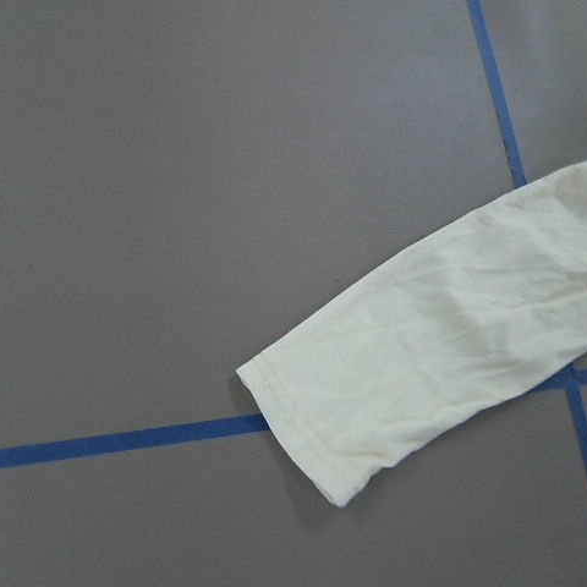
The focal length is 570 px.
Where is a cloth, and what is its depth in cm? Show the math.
Position in the image: (565, 263)
Endpoints: (439, 230), (533, 386)
Apparent size = √((533 - 439)² + (386 - 230)²) = 182 px
Physical size ≈ 11.4 cm
Distance from the camera = focal length · physical size / apparent size = 570 · 11.4 / 182 = 35.7 cm
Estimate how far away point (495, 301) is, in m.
0.37
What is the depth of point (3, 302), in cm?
32.0
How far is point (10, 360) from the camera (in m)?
0.31
